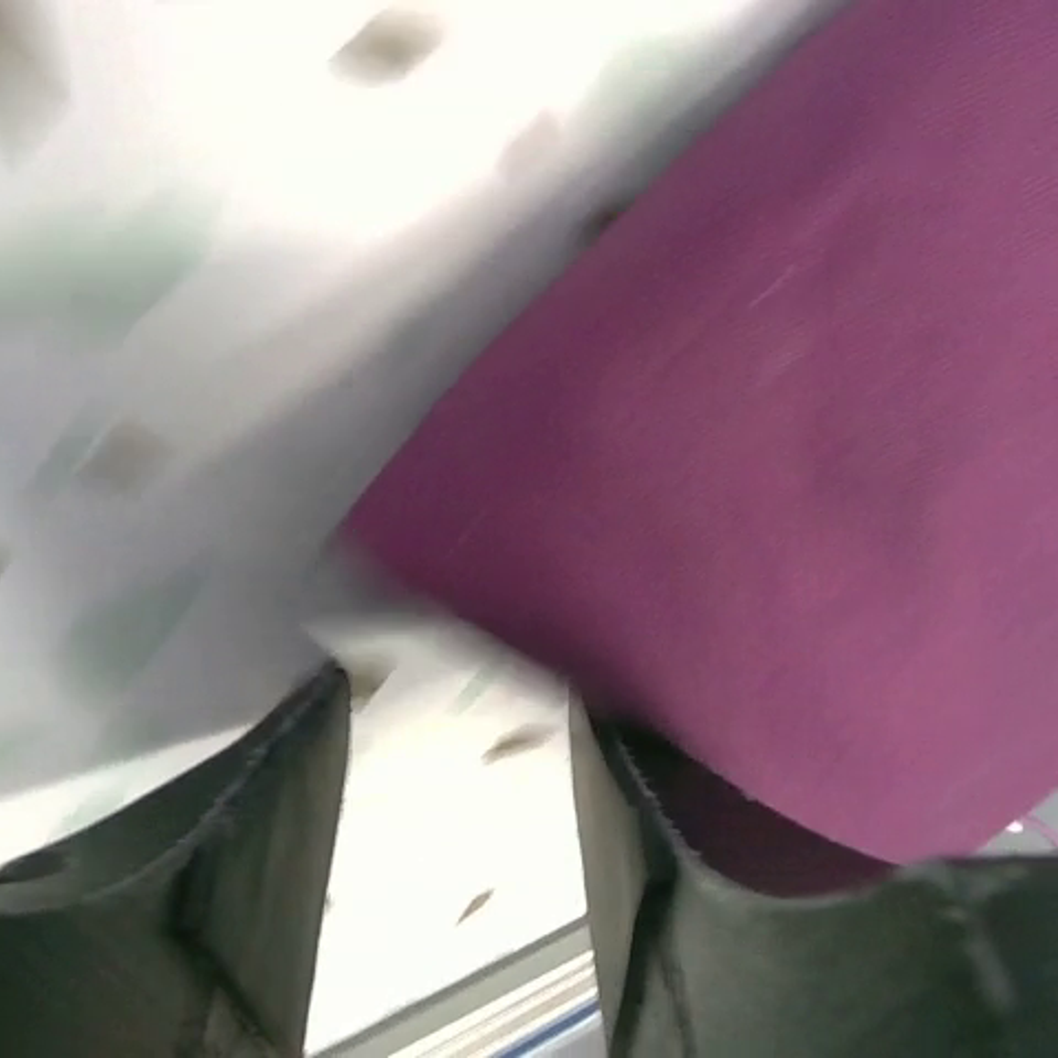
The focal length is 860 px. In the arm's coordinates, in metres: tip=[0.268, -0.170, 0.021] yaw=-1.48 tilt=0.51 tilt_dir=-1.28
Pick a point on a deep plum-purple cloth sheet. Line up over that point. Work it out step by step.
Deep plum-purple cloth sheet: pixel (799, 430)
Where the gripper would land: (431, 633)
Error right in the picture ≈ 0.049 m
Error up in the picture ≈ 0.045 m
Picture right, in the arm's axes = (cos(yaw), sin(yaw)) = (cos(-1.48), sin(-1.48)) = (0.091, -0.996)
Picture up, in the arm's axes = (-sin(yaw), cos(yaw)) = (0.996, 0.091)
Move = error right * picture right + error up * picture up = 0.049 * (0.091, -0.996) + 0.045 * (0.996, 0.091) = (0.049, -0.045) m
Goal = tip + move = (0.268, -0.170) + (0.049, -0.045) = (0.317, -0.215) m
Length of the move = sqrt(0.049^2 + (-0.045)^2) = 0.067 m
Already lined up (within 0.02 m)? 0.067 >= 0.02, so no
